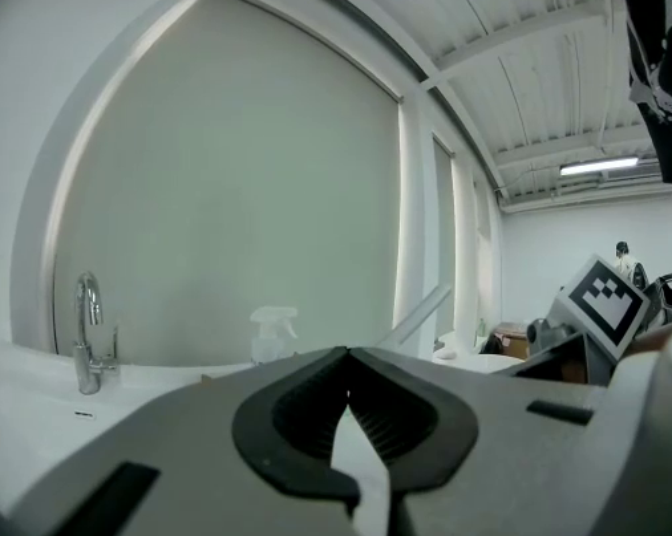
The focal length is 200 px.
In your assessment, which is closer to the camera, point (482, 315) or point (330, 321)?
point (330, 321)

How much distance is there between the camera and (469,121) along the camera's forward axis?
1.509 metres

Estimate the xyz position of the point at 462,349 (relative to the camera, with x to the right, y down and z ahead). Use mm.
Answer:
(1260, 848, 1742)

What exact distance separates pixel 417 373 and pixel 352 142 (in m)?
1.203

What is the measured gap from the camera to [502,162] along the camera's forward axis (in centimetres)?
198.7

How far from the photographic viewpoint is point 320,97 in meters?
0.867

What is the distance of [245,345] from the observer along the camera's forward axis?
0.683 meters

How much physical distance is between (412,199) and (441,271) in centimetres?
80.8

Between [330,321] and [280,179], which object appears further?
[330,321]

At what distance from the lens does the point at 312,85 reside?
2.740ft

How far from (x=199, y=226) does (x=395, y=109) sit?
162.6cm

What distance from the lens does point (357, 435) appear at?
1.067 ft

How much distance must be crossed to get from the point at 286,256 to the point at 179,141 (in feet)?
1.911

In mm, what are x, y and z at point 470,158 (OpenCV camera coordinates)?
(1622, -1311, 1909)

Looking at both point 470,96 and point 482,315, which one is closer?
point 470,96

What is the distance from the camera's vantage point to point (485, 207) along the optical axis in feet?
7.254

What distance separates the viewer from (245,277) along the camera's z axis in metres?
0.689

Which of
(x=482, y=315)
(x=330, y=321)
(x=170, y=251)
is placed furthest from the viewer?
(x=482, y=315)

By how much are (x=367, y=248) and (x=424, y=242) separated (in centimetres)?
36.5

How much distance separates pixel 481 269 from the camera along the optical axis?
7.357ft

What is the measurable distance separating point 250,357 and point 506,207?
4017 mm

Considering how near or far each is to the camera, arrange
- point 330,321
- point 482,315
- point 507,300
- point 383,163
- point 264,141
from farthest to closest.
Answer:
point 507,300, point 482,315, point 383,163, point 330,321, point 264,141

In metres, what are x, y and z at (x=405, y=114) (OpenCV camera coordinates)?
(0.527, -1.181, 1.238)
